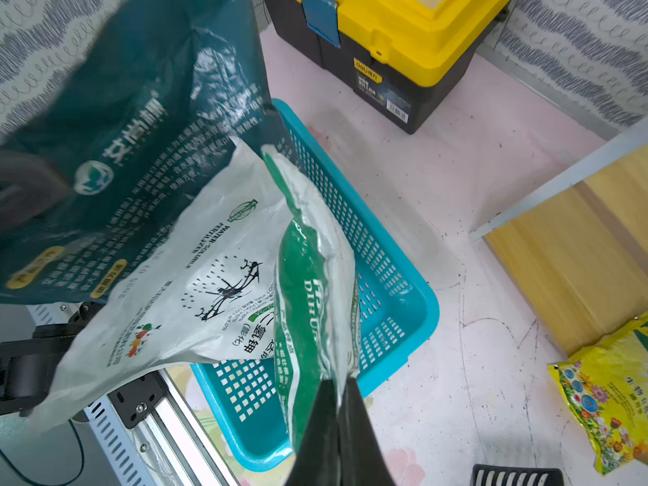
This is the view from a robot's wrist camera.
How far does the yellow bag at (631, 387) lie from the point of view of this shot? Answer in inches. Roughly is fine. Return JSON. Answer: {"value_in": 11}
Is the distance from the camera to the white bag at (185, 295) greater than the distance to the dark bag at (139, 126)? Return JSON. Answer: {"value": true}
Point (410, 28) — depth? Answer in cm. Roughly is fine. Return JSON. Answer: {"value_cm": 28}
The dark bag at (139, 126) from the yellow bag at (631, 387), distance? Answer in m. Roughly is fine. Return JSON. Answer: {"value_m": 0.49}
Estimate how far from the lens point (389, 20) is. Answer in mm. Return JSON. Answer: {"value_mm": 293}
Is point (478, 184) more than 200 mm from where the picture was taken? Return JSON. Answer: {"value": true}
